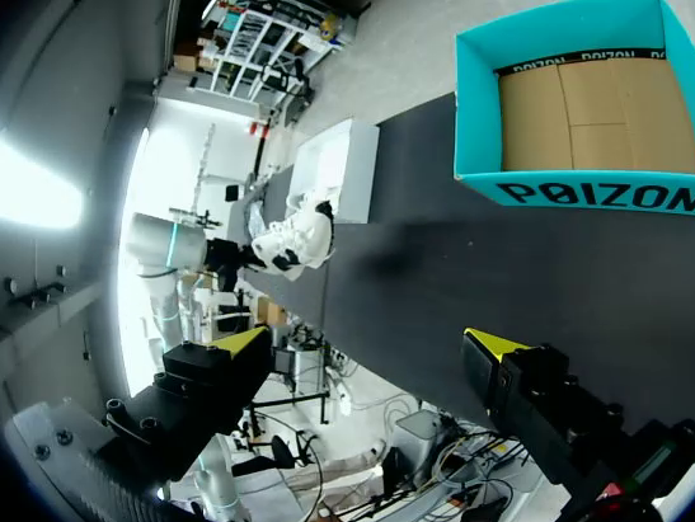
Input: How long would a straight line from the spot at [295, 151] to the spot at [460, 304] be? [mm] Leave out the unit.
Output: 3567
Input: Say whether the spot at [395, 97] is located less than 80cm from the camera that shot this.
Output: no
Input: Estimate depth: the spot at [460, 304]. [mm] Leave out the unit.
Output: 477
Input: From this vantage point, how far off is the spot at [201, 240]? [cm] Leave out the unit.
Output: 52.1
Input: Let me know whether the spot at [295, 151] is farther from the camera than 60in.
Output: yes
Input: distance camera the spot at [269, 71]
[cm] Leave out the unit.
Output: 334.8
